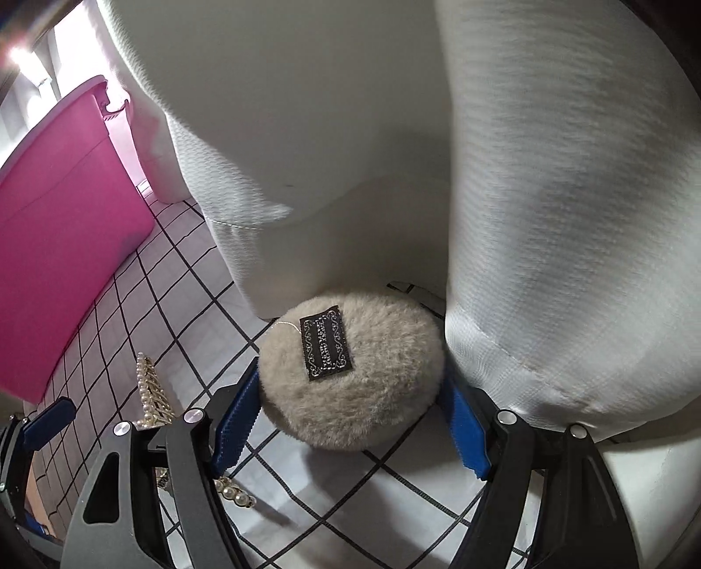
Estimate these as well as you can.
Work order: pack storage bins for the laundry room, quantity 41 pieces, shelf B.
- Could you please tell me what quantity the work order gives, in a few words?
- 41 pieces
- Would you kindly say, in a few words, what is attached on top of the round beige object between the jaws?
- A dark label
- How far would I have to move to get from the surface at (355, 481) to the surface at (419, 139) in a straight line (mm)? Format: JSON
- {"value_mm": 142}
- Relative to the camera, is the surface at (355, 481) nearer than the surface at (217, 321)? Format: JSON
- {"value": true}
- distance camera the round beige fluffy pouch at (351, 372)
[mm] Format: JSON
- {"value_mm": 87}
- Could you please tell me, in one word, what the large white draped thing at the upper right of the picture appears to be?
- Curtain
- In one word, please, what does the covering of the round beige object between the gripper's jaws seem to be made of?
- Fur
